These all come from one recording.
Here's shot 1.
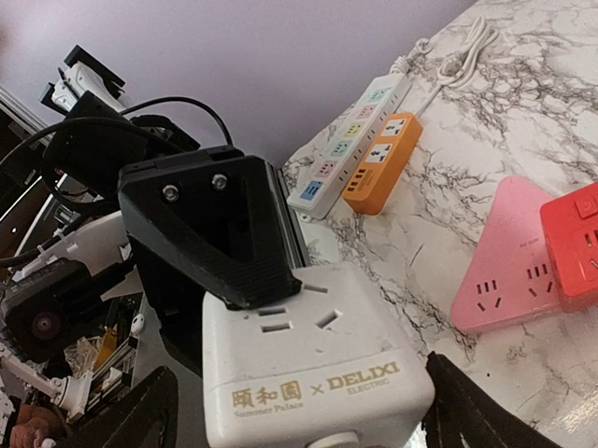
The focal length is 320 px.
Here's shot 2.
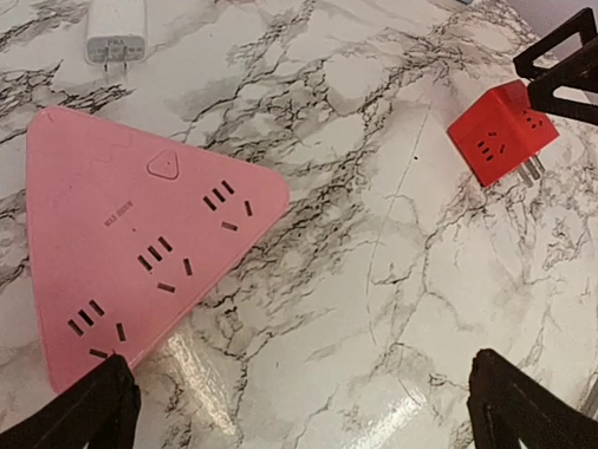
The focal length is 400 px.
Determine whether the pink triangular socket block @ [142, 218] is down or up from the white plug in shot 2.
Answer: down
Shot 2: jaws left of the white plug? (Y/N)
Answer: N
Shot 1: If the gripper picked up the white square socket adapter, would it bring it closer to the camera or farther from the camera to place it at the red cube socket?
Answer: farther
